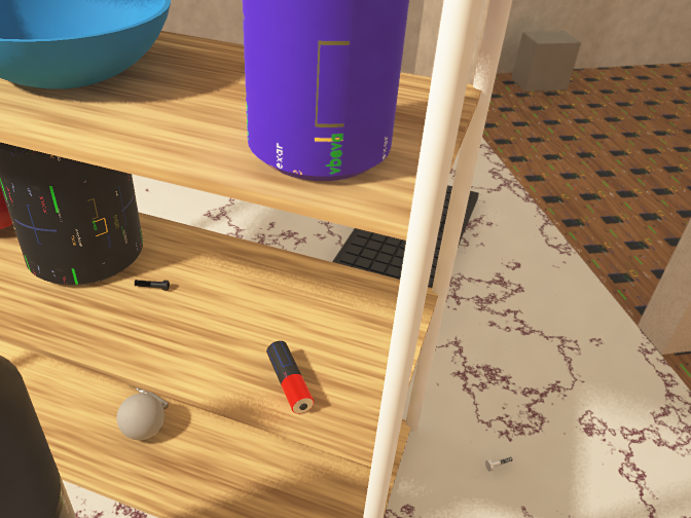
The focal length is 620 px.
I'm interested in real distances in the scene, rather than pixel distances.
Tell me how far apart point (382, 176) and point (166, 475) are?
358mm

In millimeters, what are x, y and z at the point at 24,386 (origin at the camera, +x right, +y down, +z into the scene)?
(-156, 62, 296)

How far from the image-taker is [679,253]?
1.638 metres

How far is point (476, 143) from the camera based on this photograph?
15.45 inches

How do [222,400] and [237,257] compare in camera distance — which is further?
[237,257]

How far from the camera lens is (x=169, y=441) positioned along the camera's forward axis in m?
0.540

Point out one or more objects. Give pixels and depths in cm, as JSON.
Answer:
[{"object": "ball", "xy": [140, 416], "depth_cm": 51.6}, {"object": "bowl", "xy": [49, 22], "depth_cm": 38.2}, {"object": "battery", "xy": [290, 377], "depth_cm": 37.9}, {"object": "bolt", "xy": [152, 284], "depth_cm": 45.0}]

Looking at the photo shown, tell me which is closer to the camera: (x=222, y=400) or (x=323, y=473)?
(x=222, y=400)

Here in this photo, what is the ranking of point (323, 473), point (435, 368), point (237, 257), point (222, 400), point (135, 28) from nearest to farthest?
point (135, 28) < point (222, 400) < point (237, 257) < point (323, 473) < point (435, 368)

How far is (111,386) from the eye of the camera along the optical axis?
58.2 cm

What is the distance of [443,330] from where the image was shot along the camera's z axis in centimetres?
68.2

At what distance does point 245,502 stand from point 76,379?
8.34 inches

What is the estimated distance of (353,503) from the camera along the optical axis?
507 millimetres

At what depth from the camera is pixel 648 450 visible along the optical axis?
1.891ft

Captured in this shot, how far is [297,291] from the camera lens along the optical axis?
0.463 m

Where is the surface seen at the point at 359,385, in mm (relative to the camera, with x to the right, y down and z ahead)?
(9, 81, 396)

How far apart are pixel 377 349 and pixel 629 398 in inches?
13.27

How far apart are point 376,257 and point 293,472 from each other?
300 millimetres
